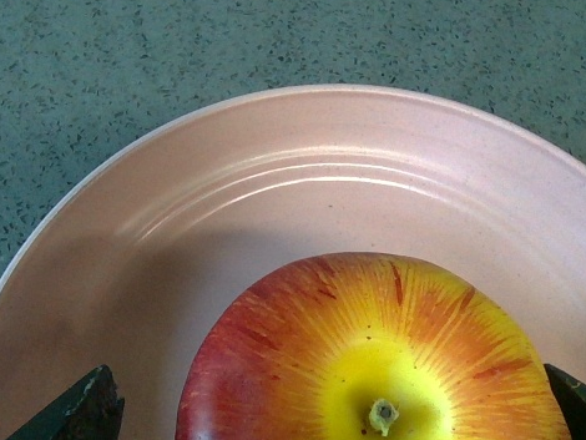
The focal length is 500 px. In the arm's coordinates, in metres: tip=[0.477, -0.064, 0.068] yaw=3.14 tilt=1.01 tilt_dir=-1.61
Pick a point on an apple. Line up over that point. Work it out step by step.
Apple: at (369, 413)
Going straight down, the gripper lands at: (315, 372)
Offset right in the picture ≈ 0.005 m
Offset up in the picture ≈ -0.013 m
Picture right, in the arm's axes = (cos(yaw), sin(yaw)) = (cos(3.14), sin(3.14)) = (-1.000, 0.002)
Picture up, in the arm's axes = (-sin(yaw), cos(yaw)) = (-0.002, -1.000)
Move = offset right × picture right + offset up × picture up = 0.005 × (-1.000, 0.002) + (-0.013) × (-0.002, -1.000) = (-0.005, 0.013) m
New position = tip + move = (0.477, -0.064) + (-0.005, 0.013) = (0.472, -0.051) m
Distance to move = √((-0.005)² + 0.013²) = 0.014 m
Lined up already (within 0.02 m)? 0.014 < 0.02, so yes
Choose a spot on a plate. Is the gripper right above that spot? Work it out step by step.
Plate: at (262, 180)
Going straight down, the gripper lands at: (315, 372)
Offset right in the picture ≈ -0.010 m
Offset up in the picture ≈ 0.069 m
Picture right, in the arm's axes = (cos(yaw), sin(yaw)) = (cos(3.14), sin(3.14)) = (-1.000, 0.002)
Picture up, in the arm's axes = (-sin(yaw), cos(yaw)) = (-0.002, -1.000)
Move = offset right × picture right + offset up × picture up = -0.010 × (-1.000, 0.002) + 0.069 × (-0.002, -1.000) = (0.010, -0.069) m
New position = tip + move = (0.477, -0.064) + (0.010, -0.069) = (0.487, -0.133) m
Distance to move = √(0.010² + (-0.069)²) = 0.070 m
Lined up (within 0.02 m)? 0.070 ≥ 0.02, so no
